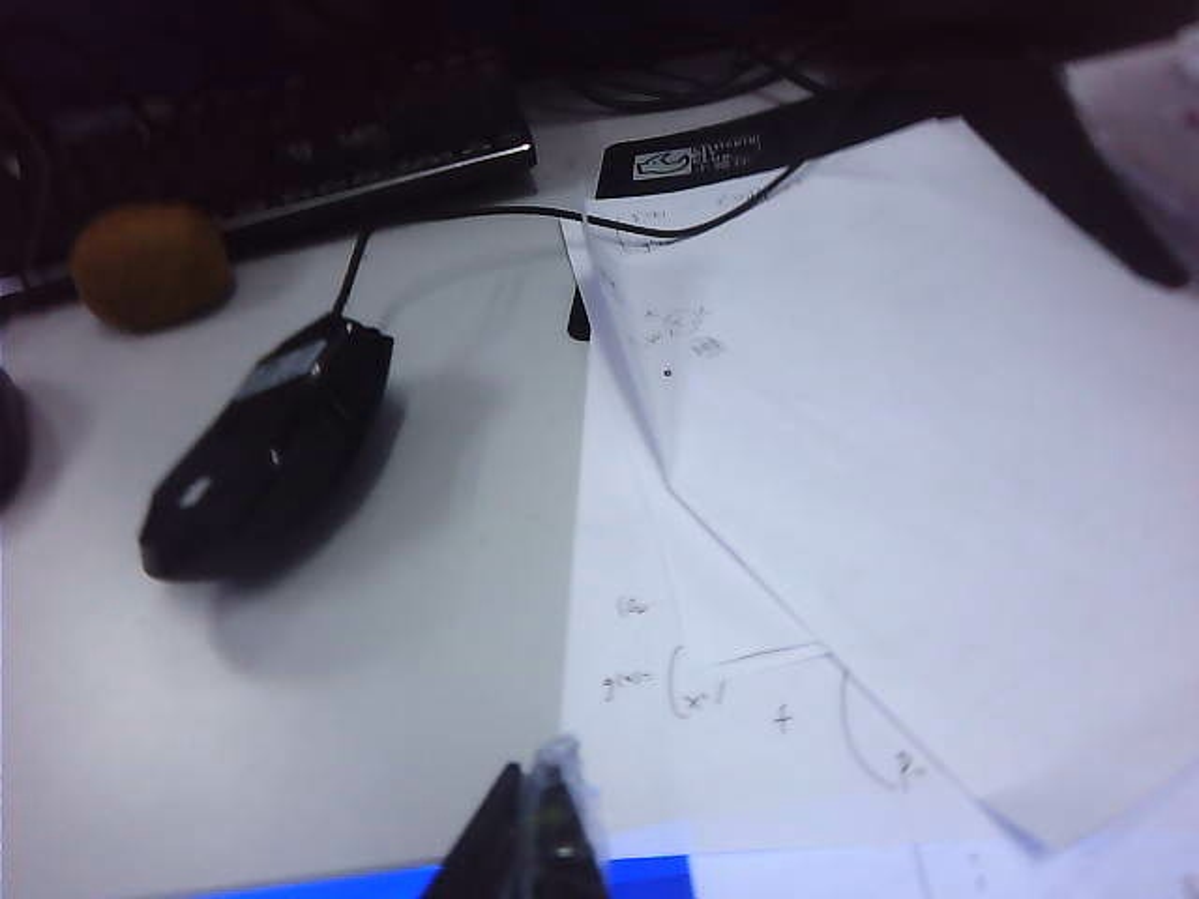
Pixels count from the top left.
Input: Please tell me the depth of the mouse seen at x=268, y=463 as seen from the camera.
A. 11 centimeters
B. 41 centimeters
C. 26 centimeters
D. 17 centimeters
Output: C
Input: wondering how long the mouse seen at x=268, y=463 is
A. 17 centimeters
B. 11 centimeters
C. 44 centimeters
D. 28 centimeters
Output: B
